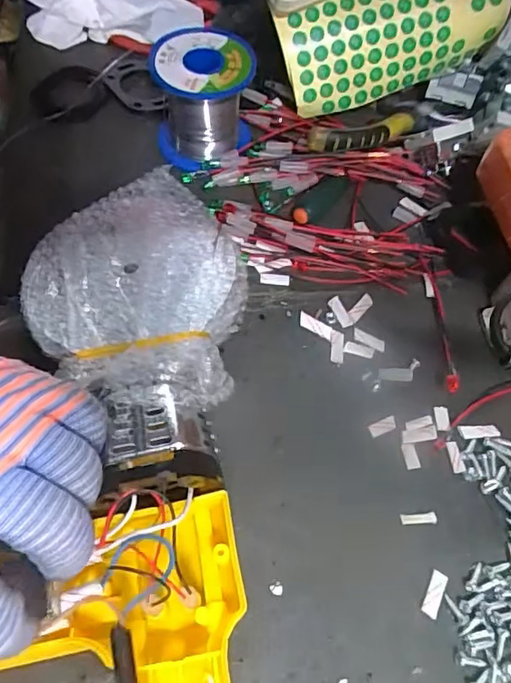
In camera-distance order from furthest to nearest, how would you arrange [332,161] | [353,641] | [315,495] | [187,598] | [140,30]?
[140,30], [332,161], [315,495], [353,641], [187,598]

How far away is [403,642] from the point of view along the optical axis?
23.8 cm

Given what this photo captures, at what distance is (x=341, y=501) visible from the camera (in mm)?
266

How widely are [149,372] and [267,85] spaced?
0.921 feet

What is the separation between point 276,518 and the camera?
0.851ft

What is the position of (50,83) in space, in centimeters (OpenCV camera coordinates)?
(-16.4, -20.6, 42.0)

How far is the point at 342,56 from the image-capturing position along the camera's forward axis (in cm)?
37.0

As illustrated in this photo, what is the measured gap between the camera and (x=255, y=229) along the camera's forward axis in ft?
1.110

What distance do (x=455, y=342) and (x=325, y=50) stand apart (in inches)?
8.63

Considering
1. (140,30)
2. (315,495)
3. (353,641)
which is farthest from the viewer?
(140,30)

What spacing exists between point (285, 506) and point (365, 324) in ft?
0.384

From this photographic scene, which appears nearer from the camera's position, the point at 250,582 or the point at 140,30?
the point at 250,582

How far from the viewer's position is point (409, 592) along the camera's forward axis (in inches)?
9.73

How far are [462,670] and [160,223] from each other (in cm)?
27.1

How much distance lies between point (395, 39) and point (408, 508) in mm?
310

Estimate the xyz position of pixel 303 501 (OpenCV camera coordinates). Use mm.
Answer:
(24, 80, 264)

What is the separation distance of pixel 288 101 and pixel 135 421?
306mm

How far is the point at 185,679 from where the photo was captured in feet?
0.659

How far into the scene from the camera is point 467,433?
0.287m

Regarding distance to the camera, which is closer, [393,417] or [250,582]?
[250,582]

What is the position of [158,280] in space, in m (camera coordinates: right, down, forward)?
(-0.053, -0.033, 0.290)

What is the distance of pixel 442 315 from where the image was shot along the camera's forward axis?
0.323m

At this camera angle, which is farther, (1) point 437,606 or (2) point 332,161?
(2) point 332,161
